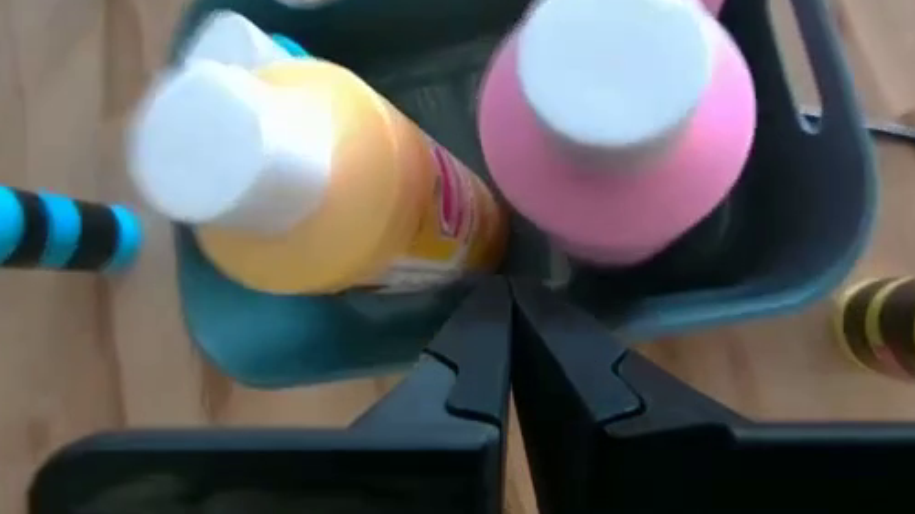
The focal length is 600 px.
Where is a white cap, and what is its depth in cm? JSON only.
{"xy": [231, 147], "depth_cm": 9.6}
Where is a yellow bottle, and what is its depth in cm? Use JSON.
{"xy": [332, 205], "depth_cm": 11.3}
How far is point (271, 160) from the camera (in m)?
0.097
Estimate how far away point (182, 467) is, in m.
0.034
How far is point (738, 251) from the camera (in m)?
0.218
